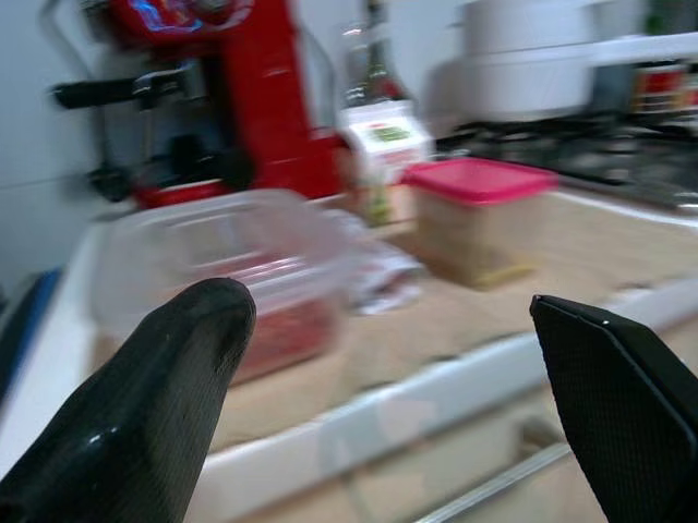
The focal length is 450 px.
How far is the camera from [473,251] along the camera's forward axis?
277 mm

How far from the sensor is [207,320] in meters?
0.076

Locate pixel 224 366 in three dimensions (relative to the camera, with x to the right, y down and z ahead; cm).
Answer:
(-2.5, 2.0, 8.7)

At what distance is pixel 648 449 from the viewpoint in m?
0.064

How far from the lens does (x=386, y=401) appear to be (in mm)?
214

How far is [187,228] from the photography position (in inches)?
11.89

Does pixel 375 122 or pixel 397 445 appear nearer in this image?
pixel 397 445

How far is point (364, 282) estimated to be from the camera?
0.271 meters

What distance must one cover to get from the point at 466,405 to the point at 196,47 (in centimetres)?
43.4

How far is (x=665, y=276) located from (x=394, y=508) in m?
0.224

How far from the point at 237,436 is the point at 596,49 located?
734 mm

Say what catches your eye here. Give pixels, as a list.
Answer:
- clear tub [218, 245]

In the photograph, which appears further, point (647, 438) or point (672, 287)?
point (672, 287)

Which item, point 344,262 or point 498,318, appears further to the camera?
point 498,318

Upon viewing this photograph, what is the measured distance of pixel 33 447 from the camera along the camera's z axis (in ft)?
0.182

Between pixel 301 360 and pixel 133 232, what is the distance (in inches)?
5.91

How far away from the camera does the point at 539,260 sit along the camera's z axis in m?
0.317

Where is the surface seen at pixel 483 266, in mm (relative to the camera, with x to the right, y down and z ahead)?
(84, 2, 283)
